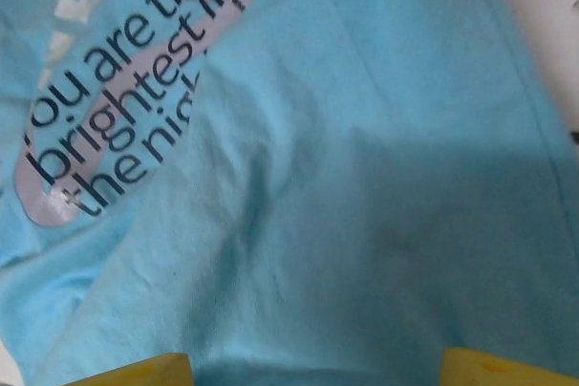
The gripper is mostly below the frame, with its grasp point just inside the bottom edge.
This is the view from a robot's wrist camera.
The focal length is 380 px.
Right now, the light blue t-shirt @ (363, 247) is 0.051 metres from the gripper tips.
